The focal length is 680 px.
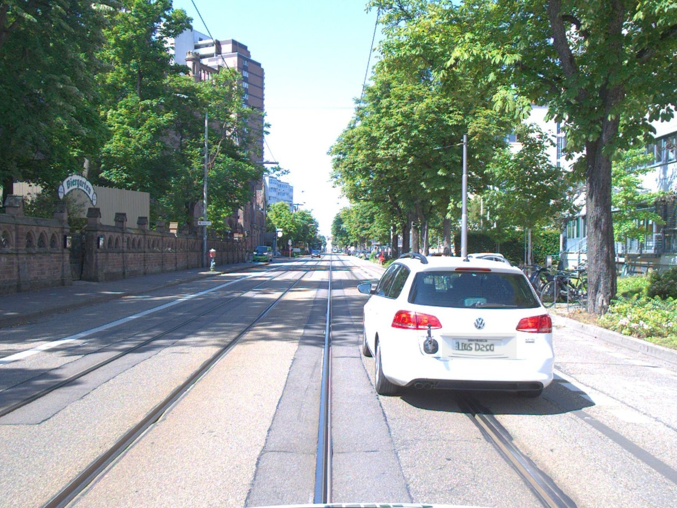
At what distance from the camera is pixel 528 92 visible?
1644cm

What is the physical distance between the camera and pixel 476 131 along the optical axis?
32.6 metres

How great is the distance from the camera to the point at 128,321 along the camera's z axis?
14844 millimetres

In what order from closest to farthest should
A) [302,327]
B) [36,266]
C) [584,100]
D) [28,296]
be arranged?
1. [302,327]
2. [584,100]
3. [28,296]
4. [36,266]

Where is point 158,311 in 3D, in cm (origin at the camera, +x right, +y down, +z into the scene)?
(-455, 137, 1725)

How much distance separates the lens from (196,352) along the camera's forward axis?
10244mm

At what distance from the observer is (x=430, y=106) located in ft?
113

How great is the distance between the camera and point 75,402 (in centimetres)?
688

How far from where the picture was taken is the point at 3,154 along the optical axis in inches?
973

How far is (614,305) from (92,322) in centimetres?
1144

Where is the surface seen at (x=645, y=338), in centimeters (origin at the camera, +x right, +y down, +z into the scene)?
(537, 141, 1193)

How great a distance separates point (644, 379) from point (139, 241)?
29.5 metres

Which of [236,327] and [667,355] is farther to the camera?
[236,327]

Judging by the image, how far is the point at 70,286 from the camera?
24.2 meters

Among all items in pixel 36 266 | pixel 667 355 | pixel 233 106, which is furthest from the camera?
pixel 233 106

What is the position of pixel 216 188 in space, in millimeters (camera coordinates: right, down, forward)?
(-9820, -5051, 54892)

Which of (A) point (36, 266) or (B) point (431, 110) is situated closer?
(A) point (36, 266)

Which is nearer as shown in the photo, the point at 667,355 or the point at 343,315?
the point at 667,355

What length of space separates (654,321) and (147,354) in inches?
375

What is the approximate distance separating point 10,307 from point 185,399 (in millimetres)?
11830

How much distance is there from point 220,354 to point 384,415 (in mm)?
4486

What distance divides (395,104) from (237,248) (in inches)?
1501

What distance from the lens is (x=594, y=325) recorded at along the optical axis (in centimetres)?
1406
